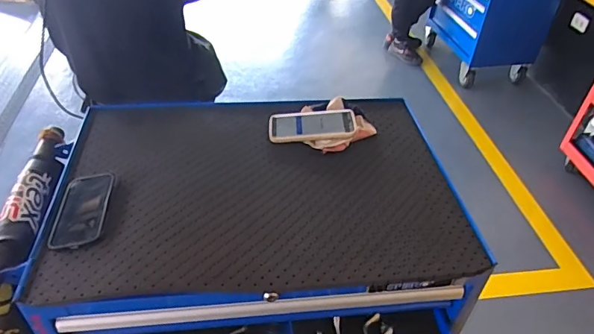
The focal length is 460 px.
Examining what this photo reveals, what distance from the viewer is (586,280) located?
188.6cm

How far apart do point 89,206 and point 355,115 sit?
1.724 ft

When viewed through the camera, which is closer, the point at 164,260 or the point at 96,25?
the point at 164,260

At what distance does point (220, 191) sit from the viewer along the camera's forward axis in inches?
29.98

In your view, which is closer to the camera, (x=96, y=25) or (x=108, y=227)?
(x=108, y=227)

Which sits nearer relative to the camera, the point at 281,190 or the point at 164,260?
the point at 164,260

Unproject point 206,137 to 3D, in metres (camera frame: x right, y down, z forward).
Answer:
(-0.171, -0.056, 0.865)

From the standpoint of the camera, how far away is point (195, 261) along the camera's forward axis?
2.128ft

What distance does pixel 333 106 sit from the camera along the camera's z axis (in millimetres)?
962

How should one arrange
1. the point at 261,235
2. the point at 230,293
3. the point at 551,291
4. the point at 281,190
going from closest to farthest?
the point at 230,293 → the point at 261,235 → the point at 281,190 → the point at 551,291

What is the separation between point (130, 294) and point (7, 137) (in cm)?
222.4

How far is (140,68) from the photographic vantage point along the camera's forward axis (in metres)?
0.916

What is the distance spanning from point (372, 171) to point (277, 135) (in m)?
0.197

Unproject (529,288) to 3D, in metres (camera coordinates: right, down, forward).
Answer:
(1.016, 0.533, 1.999)

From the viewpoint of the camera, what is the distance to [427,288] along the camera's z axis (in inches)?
27.28

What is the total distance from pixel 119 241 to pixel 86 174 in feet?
0.598

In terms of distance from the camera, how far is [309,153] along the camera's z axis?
866 millimetres

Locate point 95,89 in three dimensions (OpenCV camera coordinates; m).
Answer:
(-0.410, -0.159, 0.933)

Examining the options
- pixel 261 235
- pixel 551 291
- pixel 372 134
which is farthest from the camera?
pixel 551 291

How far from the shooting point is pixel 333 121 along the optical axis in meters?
0.904

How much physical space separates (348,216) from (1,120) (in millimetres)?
2445

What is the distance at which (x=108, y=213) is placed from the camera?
2.303 ft

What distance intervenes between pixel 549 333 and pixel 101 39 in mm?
1975
